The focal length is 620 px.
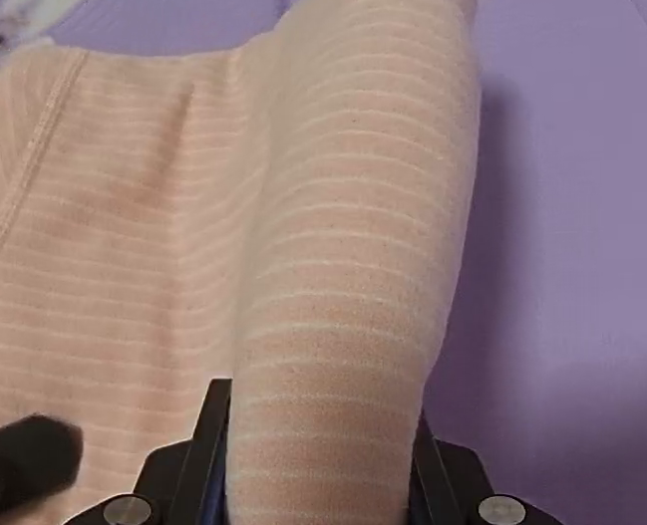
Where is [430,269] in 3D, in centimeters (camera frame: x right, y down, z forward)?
(1.8, 0.1, 10.5)

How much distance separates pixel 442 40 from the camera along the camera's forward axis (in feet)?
0.427

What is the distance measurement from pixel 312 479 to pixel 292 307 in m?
0.029

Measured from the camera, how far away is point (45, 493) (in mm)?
133

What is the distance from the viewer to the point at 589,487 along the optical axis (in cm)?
14.8

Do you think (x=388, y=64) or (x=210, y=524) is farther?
(x=388, y=64)

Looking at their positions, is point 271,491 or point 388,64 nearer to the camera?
point 271,491

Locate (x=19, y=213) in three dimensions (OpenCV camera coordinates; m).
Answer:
(-0.088, -0.014, 0.163)

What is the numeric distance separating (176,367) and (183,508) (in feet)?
0.224

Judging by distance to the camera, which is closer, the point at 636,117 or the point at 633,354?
the point at 633,354

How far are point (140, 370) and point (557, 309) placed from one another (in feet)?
0.396

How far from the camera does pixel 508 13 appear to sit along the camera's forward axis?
0.803ft

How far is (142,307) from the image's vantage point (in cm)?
15.6

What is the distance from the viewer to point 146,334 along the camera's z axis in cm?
15.2

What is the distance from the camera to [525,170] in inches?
8.06

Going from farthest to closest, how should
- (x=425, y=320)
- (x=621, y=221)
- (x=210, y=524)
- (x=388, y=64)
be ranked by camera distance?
(x=621, y=221), (x=388, y=64), (x=425, y=320), (x=210, y=524)

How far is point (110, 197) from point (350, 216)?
0.298 ft

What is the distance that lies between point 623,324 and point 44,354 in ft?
0.535

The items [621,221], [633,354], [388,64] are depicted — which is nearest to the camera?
[388,64]

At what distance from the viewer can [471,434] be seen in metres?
0.168

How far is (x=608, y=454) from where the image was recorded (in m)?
0.150

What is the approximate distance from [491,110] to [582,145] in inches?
1.54

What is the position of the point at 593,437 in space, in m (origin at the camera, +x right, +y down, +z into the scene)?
(0.075, 0.049, 0.154)
